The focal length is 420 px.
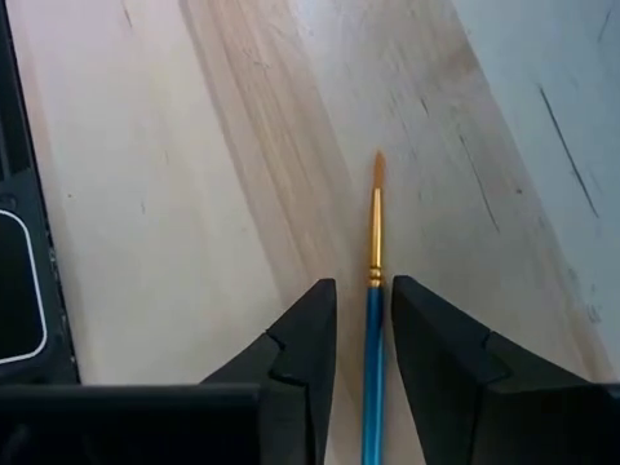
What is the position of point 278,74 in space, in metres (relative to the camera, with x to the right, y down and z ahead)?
(-0.009, -0.044, 0.118)

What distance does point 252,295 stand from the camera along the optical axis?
11.4 centimetres

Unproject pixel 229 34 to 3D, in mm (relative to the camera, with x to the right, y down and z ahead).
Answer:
(-23, -58, 123)

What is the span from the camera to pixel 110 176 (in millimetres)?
128

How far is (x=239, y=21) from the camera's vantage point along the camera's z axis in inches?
4.82

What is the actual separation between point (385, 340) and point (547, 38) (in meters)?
0.086

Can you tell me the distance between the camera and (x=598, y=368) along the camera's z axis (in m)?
0.092

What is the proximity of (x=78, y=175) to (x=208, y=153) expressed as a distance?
0.141 ft

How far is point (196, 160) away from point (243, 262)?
0.032 metres

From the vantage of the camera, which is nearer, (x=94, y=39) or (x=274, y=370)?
(x=274, y=370)

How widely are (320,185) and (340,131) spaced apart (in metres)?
0.015

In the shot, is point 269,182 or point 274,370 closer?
point 274,370

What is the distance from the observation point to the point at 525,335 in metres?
0.096

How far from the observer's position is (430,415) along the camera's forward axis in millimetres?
78

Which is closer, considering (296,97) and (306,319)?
(306,319)

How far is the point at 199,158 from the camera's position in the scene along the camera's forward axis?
121 mm

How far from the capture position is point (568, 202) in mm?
96

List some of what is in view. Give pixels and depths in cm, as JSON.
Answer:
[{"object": "thin brush", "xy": [375, 246], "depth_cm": 10.4}]
